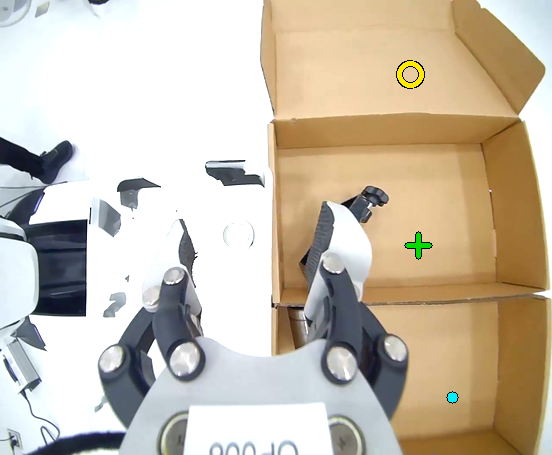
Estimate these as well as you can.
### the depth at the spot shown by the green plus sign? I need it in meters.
0.270 m.

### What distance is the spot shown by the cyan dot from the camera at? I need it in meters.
0.243 m.

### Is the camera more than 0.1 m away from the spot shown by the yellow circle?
Yes.

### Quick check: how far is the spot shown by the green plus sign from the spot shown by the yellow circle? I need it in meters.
0.231 m.

